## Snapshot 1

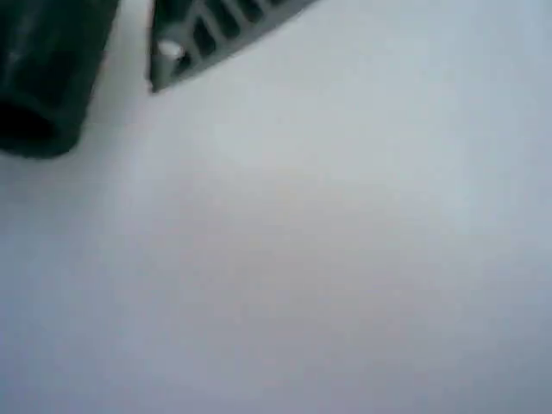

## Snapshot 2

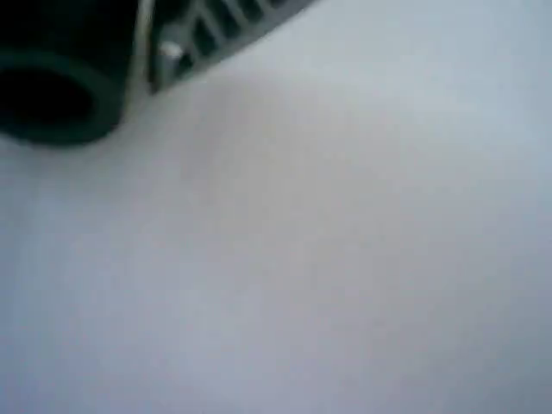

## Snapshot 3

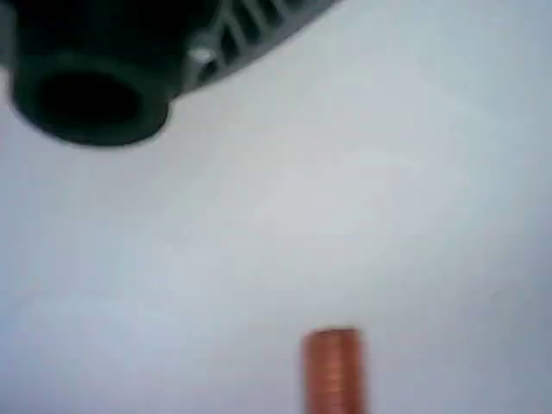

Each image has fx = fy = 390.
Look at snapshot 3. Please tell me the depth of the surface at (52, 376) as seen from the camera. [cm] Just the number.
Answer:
21.5
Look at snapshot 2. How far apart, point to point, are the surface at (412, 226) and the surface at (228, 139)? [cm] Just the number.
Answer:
7.3
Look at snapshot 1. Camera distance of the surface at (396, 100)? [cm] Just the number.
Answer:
14.1
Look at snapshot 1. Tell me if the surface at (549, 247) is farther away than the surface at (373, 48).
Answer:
yes
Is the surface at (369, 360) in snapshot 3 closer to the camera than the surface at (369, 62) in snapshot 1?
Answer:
no
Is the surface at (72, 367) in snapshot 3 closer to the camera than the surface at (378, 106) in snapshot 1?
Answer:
no
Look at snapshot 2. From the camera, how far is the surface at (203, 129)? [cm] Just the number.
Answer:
12.7
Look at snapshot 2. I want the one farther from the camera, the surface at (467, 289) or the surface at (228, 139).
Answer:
surface at (467, 289)
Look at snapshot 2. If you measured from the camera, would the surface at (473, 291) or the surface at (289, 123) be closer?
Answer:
surface at (289, 123)
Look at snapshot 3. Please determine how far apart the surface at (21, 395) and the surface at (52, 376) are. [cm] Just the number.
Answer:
1.9
